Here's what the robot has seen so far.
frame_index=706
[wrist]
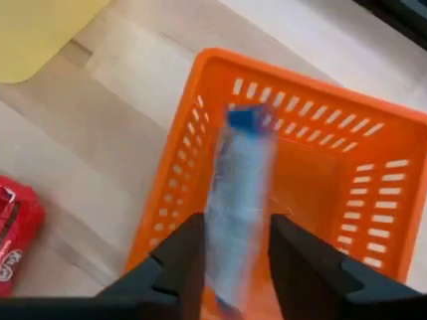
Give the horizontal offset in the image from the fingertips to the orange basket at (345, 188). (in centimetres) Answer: 6.6 to the right
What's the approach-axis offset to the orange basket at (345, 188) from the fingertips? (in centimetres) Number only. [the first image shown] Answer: 7.8
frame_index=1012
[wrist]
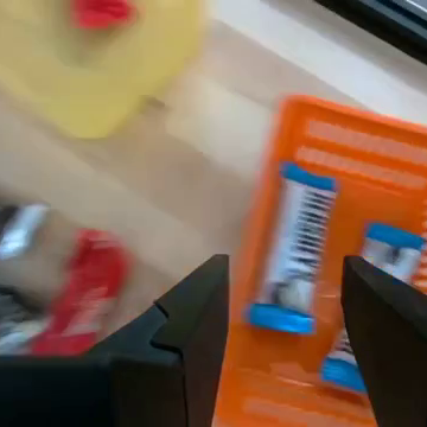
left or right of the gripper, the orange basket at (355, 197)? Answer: right
